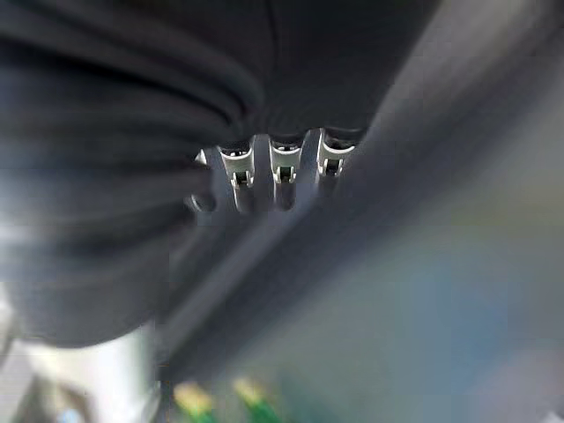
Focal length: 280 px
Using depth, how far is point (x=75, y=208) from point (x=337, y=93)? Approx. 7.0 cm.
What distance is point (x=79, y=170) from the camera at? Approx. 5.9 cm.
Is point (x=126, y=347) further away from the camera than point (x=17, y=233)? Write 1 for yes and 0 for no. 1
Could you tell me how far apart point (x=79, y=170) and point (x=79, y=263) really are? Approx. 2.7 cm.
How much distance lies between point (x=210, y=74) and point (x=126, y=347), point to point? Approx. 7.9 cm.
